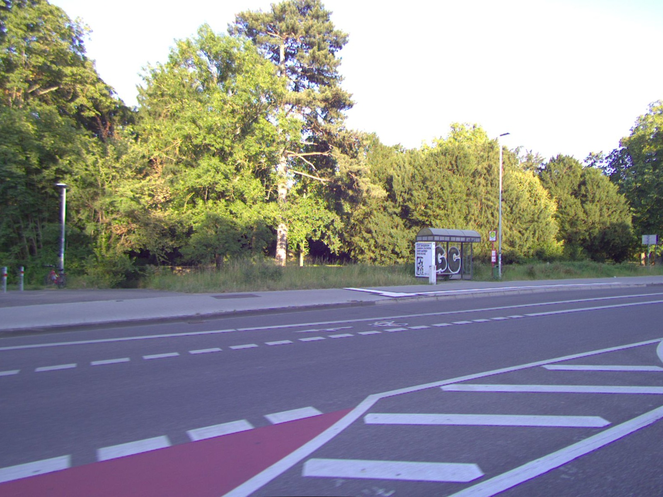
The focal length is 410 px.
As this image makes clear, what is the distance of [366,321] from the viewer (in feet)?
30.5

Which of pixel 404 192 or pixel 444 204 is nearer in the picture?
pixel 444 204

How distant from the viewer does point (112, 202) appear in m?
19.1

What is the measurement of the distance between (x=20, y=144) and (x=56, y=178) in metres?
2.03

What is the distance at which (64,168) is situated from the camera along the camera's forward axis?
65.7 feet

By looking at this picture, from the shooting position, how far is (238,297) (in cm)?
1322

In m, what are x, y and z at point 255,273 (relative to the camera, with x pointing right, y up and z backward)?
(-3.40, -1.11, -18.20)

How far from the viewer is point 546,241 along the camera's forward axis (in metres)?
51.6

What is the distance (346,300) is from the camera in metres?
13.5

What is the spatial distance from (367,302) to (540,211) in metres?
46.1

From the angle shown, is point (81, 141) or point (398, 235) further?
point (398, 235)

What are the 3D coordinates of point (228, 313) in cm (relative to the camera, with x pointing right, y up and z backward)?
(-282, -170, -1096)

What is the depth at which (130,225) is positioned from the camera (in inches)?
833

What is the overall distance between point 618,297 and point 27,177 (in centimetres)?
2510

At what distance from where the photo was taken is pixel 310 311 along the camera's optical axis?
1135 centimetres

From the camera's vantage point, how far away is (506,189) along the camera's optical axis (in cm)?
5289

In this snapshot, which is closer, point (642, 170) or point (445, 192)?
point (445, 192)

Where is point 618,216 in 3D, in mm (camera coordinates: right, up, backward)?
(38064, 4068, -56118)

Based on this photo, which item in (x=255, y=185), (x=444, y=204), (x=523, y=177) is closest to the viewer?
(x=255, y=185)

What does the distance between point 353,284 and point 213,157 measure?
12.0 meters

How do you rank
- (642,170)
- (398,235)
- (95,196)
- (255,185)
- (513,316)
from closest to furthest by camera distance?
(513,316) < (95,196) < (255,185) < (398,235) < (642,170)

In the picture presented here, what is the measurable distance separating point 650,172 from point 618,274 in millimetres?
48628

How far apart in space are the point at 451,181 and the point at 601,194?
2338cm
